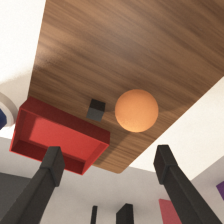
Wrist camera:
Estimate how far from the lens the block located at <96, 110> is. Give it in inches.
9.3 in
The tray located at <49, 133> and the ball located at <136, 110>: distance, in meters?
0.209 m
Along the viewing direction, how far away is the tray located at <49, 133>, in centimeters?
31.0 cm
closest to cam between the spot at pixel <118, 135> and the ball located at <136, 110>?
The ball located at <136, 110>
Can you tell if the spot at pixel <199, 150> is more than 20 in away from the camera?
No
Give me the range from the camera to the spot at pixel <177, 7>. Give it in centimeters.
17.4 cm
